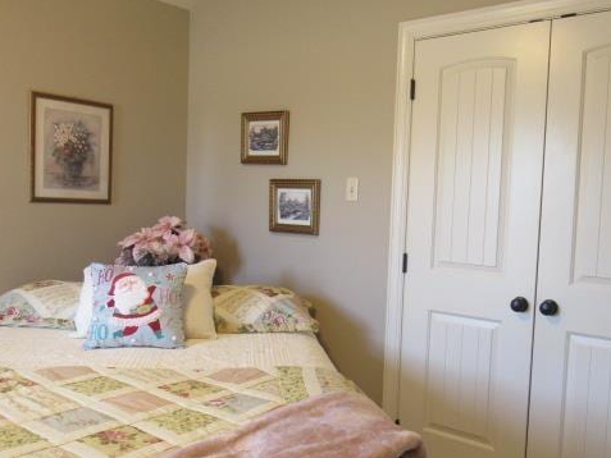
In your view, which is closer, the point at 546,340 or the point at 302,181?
the point at 546,340

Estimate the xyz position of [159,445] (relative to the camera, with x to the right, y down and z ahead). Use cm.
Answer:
(-33, 50, 124)

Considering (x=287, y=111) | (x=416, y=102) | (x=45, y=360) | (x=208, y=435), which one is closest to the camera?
(x=208, y=435)

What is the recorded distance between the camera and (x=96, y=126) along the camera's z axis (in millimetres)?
2847

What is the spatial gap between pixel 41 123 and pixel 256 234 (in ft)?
3.79

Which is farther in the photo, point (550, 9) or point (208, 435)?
point (550, 9)

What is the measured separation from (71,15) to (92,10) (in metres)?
0.12

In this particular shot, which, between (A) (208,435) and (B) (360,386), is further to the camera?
(B) (360,386)

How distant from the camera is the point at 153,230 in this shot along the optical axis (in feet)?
8.61

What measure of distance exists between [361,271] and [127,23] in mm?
1820

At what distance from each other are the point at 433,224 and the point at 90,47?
6.34 feet

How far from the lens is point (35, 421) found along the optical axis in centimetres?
138

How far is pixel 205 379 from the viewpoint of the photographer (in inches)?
68.7

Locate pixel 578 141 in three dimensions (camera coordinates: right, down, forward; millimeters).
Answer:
(1024, -329, 1952)

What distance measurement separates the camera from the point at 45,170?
268cm

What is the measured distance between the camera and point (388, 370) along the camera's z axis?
8.07ft

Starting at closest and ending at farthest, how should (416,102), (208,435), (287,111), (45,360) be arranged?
(208,435) → (45,360) → (416,102) → (287,111)

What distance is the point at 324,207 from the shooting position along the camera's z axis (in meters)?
2.64

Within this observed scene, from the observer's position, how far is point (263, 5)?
2.88 m

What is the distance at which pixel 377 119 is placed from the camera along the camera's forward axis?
2.46 metres

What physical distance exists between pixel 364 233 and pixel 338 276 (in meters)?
0.26

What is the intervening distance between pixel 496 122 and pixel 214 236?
5.56ft

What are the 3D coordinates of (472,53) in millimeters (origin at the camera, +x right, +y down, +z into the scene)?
(689, -726, 2190)
